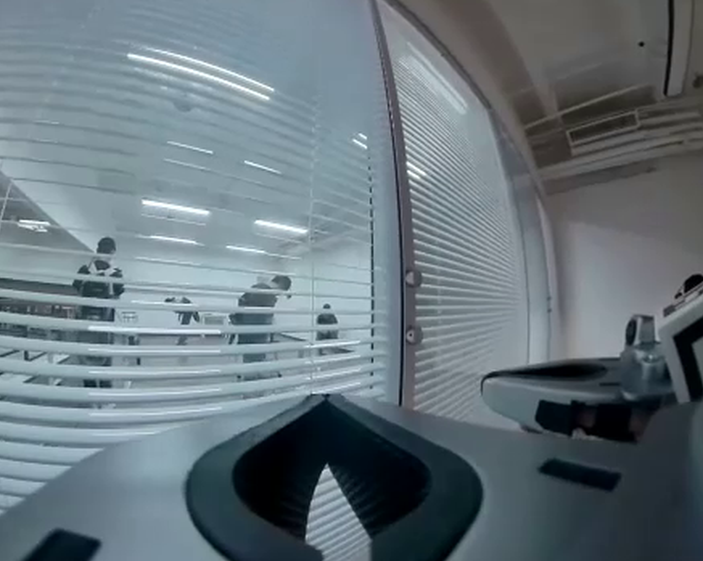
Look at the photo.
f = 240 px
Depth reading at the spot at (x=200, y=180)?
About 21.5 cm.

For this image, determine the depth of the spot at (x=201, y=410).
About 19.7 cm.

Range to the spot at (x=280, y=282)?
About 27.2 cm.

what is distance of the spot at (x=143, y=275) to the camera
About 17.8 cm.

What's the depth of the spot at (x=364, y=85) in this frame?
About 39.8 cm.

So how far away from us is the spot at (x=372, y=291) in this picture?
About 36.6 cm.

Please tell me the depth of the spot at (x=226, y=119) as seen from the camera.
About 23.2 cm.

